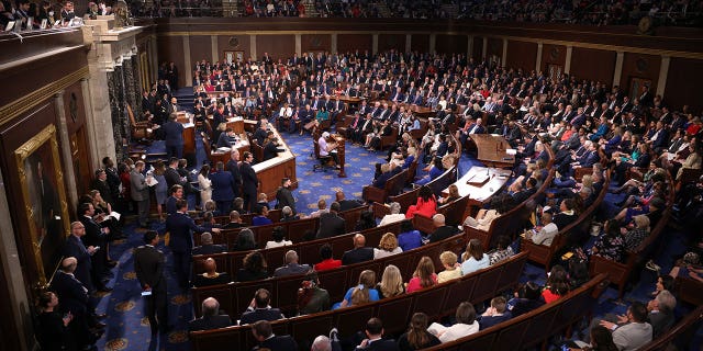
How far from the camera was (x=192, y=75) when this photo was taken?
91.6 ft

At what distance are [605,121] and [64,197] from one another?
1386 centimetres

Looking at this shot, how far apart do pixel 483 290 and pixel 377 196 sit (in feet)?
16.2

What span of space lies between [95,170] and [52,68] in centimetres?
326

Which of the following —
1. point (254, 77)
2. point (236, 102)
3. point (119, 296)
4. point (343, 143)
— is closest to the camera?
point (119, 296)

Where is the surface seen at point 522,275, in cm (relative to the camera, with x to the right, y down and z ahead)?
(278, 163, 841)

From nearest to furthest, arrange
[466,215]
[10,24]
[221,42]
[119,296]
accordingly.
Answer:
[10,24], [119,296], [466,215], [221,42]

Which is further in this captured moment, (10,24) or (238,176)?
(238,176)

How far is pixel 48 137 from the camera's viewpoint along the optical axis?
7.42 m

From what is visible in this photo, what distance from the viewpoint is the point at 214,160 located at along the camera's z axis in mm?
13047

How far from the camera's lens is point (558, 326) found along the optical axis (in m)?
6.15

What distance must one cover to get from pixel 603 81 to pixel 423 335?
58.1 ft

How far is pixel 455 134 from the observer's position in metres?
17.0

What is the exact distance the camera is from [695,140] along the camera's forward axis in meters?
11.7

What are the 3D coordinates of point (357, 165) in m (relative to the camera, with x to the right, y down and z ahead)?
(0.18, -0.31, 15.38)

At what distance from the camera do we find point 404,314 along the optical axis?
6.15 m

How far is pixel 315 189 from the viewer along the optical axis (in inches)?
514

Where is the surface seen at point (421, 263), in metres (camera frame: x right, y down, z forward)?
(0.85, 1.07, 6.29)

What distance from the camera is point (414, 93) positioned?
20.9 m

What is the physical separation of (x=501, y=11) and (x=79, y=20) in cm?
2132

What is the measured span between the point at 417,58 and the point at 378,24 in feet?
10.3

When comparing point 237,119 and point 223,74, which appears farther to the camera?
point 223,74

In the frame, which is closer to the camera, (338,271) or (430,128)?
(338,271)
